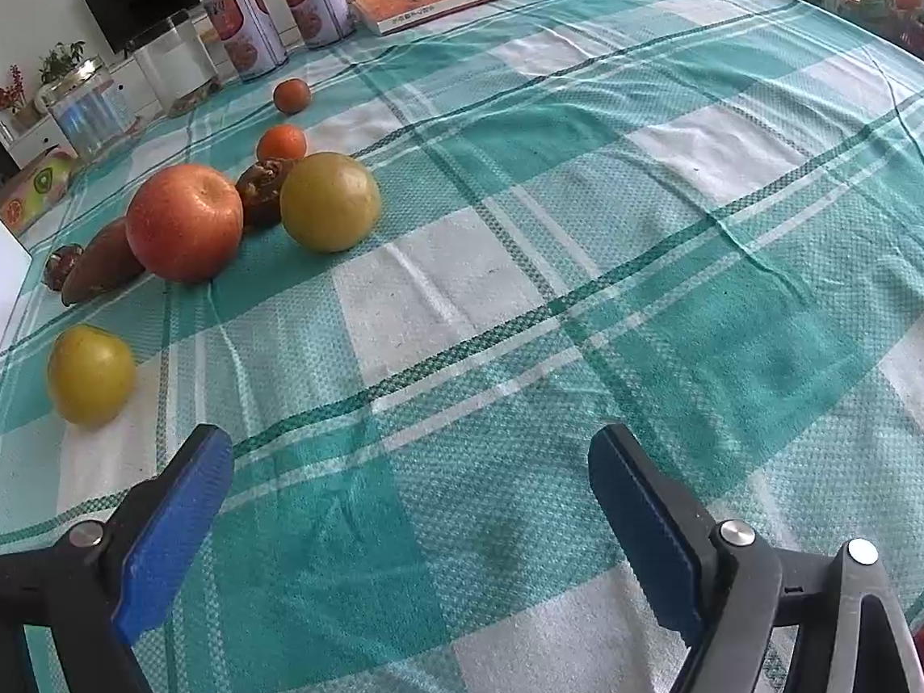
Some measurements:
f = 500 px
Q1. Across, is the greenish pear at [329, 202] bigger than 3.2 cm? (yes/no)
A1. Yes.

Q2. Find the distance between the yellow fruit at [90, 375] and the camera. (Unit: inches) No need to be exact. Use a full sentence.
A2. The estimated depth of the yellow fruit at [90, 375] from the camera is 8 in.

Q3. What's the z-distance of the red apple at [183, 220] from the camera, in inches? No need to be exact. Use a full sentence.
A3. Looking through the camera, the red apple at [183, 220] is about 9 in away.

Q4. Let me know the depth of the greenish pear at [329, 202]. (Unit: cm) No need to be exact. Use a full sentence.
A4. In this image, the depth of the greenish pear at [329, 202] is roughly 22 cm.

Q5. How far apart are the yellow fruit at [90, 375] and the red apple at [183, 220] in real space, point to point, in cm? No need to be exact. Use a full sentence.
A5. The real-world distance between the yellow fruit at [90, 375] and the red apple at [183, 220] is approximately 9 cm.

